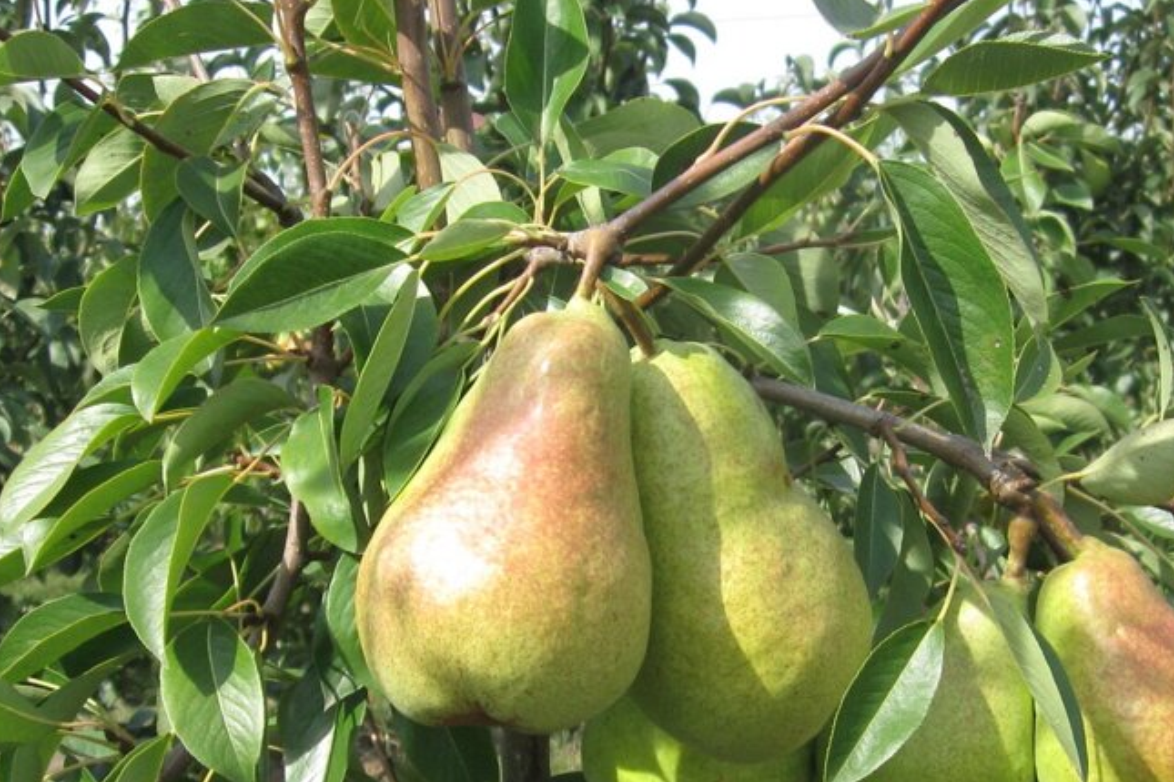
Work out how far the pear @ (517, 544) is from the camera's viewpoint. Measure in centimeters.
48.5cm.
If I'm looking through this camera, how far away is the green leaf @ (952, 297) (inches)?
19.7in.
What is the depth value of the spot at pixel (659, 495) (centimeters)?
I'd say 54.4cm.
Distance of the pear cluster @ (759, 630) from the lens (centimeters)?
The depth is 51.0cm.
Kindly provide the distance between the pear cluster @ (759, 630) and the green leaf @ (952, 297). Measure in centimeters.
Somewhere around 10.5cm.
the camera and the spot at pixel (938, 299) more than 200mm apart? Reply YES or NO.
YES
